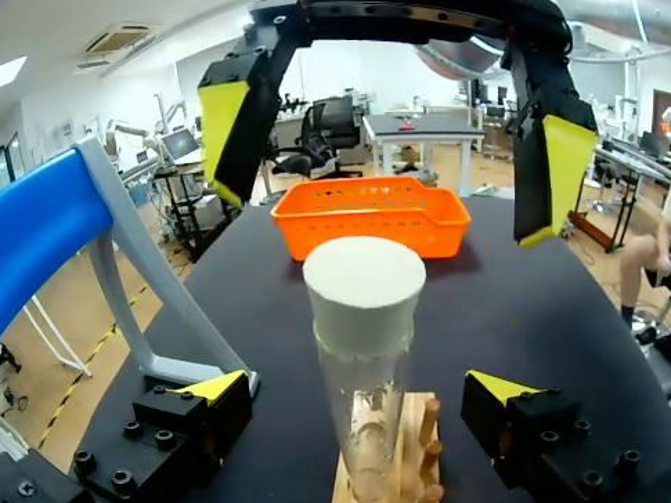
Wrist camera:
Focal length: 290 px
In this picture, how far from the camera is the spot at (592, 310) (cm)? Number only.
28.2

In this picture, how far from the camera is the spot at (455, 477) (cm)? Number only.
16.8

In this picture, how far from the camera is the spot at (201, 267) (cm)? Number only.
49.8

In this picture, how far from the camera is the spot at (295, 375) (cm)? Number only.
28.5

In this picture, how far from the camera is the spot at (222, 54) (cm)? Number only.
443.4

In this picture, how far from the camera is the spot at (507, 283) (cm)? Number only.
36.1

